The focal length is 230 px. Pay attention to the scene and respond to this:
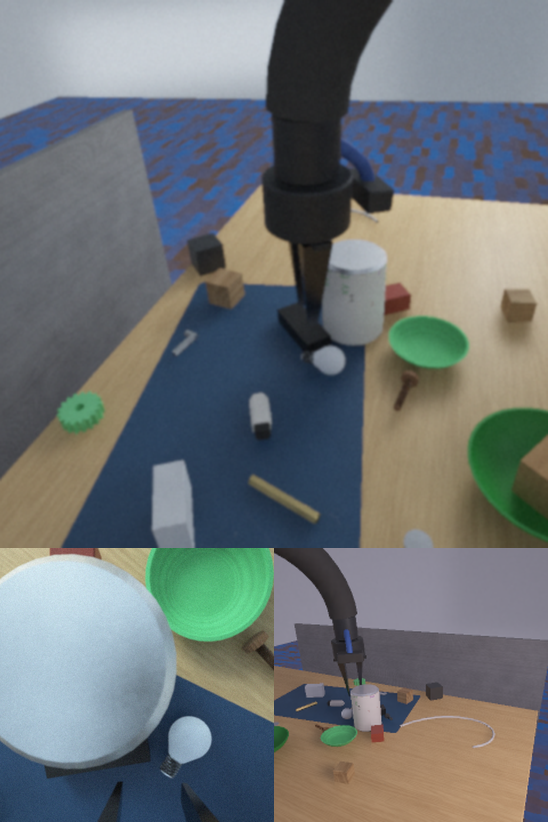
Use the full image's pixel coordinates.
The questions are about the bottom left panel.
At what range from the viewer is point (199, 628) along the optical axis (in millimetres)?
171

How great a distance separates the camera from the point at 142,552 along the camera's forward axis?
179 millimetres

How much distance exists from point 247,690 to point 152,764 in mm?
99

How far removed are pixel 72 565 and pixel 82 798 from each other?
18.3 centimetres

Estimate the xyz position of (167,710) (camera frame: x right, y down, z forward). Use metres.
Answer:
(0.026, 0.021, 0.186)

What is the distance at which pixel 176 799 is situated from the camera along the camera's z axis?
0.629 feet

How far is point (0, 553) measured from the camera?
0.182 metres

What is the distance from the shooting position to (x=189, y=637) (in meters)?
0.162

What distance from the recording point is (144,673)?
75 millimetres

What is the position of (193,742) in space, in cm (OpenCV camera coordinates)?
(3.9, 4.0, 15.6)

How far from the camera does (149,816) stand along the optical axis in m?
0.194

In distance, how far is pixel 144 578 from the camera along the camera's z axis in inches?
7.09

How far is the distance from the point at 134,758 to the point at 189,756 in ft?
0.131

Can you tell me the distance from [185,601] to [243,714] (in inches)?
3.99

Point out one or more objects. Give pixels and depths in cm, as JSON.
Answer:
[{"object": "bulb", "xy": [185, 744], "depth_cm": 15.7}, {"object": "can", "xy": [70, 661], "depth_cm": 7.5}, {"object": "bolt", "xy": [270, 658], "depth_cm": 16.9}, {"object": "bowl", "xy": [210, 588], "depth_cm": 17.5}]
